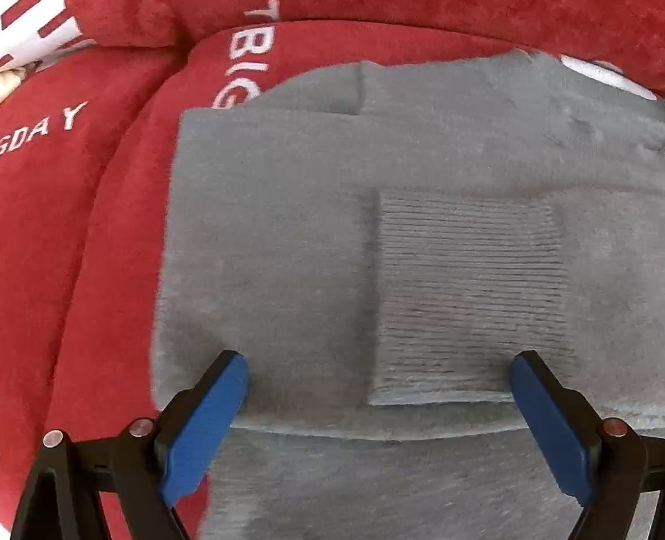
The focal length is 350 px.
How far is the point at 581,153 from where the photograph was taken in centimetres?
14.1

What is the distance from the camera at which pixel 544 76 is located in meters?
0.157

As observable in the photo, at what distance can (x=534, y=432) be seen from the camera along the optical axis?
82 mm

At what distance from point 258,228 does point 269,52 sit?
0.435ft

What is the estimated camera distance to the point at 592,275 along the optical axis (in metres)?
0.118

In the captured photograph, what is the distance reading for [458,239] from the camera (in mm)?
128

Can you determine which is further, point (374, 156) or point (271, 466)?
point (374, 156)

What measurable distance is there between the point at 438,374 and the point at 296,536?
85 millimetres

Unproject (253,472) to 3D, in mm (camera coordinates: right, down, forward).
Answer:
(-32, 75, 114)

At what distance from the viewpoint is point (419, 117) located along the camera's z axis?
15.2cm

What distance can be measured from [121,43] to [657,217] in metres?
0.408

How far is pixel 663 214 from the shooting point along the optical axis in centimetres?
12.5

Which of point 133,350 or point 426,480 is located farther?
point 133,350

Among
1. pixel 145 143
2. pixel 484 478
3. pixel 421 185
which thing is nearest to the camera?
pixel 484 478

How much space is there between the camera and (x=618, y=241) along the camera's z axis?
121 mm

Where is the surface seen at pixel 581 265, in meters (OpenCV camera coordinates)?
(0.102, -0.001, 0.119)

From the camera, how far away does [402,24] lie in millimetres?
182

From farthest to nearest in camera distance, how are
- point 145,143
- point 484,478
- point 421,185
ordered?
point 145,143 > point 421,185 > point 484,478

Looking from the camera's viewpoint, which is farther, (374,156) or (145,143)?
(145,143)

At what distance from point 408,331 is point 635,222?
129mm

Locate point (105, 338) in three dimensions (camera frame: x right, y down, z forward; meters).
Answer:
(-0.124, 0.038, 0.159)

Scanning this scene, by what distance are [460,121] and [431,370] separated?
0.377 feet

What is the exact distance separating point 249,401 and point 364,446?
4.3cm
